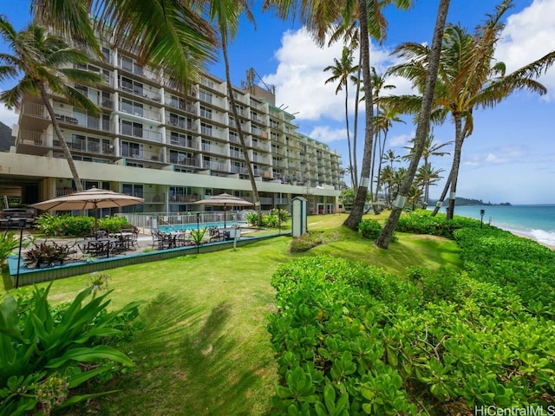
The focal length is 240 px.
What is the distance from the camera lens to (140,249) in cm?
1119

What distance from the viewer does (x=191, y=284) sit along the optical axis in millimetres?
5914

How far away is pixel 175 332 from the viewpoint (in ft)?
12.5

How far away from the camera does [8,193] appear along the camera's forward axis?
42.2m

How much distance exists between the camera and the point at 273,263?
8109 millimetres

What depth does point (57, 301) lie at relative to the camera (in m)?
5.34

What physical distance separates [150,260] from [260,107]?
4312 cm

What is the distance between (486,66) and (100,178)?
26.6 metres

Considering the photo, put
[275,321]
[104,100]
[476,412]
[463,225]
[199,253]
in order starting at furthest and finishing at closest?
[104,100] > [463,225] > [199,253] > [275,321] > [476,412]

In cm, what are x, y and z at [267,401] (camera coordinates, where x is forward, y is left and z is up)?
(233, 10, -186)

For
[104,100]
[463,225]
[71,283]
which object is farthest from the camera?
[104,100]

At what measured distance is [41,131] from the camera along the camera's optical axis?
79.4 feet

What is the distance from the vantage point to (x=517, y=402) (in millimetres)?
1357

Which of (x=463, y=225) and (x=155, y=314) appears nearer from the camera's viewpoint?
(x=155, y=314)

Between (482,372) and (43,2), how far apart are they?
19.5 ft

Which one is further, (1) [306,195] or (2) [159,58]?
(1) [306,195]

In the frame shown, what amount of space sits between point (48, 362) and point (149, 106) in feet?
111

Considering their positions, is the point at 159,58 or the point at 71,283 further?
the point at 71,283

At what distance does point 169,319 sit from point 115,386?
1717 mm

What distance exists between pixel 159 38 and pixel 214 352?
4.43 metres

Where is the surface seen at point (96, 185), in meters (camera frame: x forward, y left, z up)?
(21.28, 15.87, 2.02)

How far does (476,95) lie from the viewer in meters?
14.3

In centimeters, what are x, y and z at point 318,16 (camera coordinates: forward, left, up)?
(1044, -177, 827)
